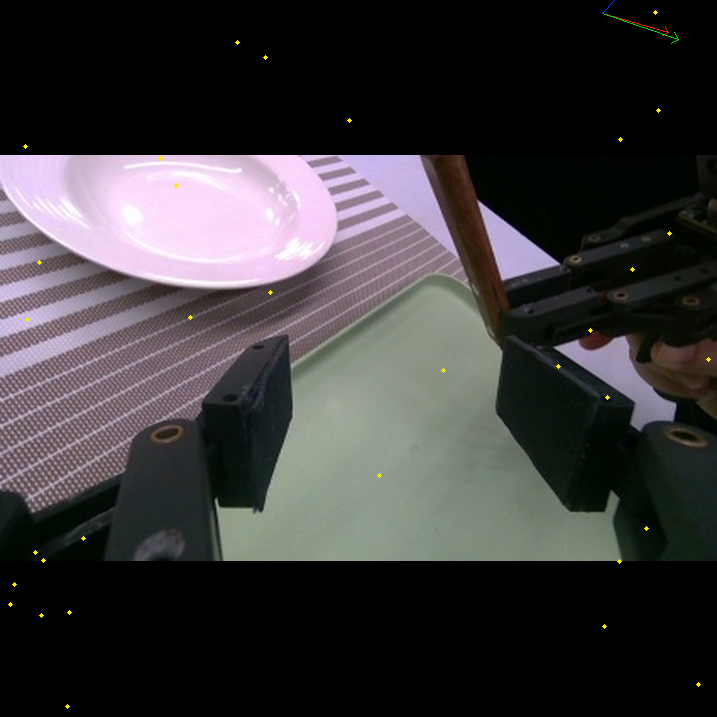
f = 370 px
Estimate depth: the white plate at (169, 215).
27.0 cm
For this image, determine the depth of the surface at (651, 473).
6.2 cm
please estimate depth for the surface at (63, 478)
16.6 cm
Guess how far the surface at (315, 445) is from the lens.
21.6 cm
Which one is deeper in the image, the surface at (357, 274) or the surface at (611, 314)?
The surface at (357, 274)
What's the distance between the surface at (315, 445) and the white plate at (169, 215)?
20.2 cm
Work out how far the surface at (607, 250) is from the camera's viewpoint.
17.7 cm
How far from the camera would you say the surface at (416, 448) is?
23.9 cm
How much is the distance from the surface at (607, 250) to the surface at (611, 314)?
4.4 cm
